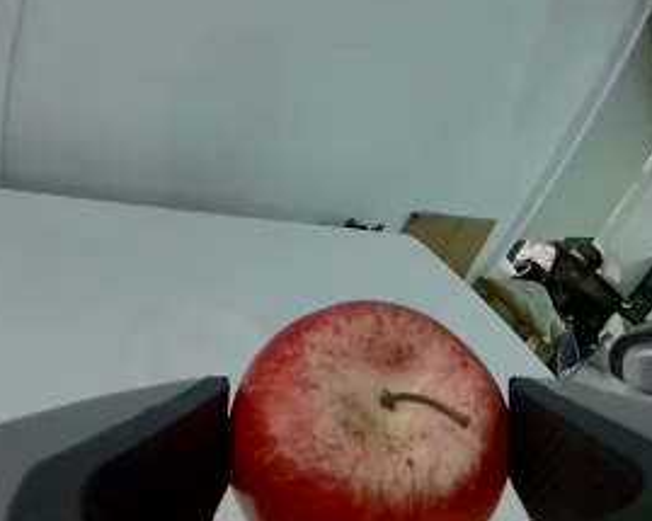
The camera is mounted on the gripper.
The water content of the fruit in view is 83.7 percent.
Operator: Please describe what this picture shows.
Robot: The picture shows a red apple with a brown stem between two dark gripper fingers, with a white surface behind it, a pale wall, and a cluttered area in the background at the right.
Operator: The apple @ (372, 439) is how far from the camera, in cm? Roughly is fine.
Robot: 7 cm
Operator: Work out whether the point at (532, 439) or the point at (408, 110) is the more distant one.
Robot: The point at (408, 110)
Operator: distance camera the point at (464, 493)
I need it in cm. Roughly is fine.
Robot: 7 cm
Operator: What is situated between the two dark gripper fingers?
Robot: A red apple is situated between the two dark gripper fingers.
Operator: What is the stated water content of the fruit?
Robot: The stated water content of the fruit is 83.7 percent.
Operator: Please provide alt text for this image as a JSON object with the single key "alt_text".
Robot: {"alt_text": "A red apple between the dark fingers of a gripper, with a white surface and a pale wall behind it."}
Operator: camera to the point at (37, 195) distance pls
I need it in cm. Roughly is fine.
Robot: 45 cm
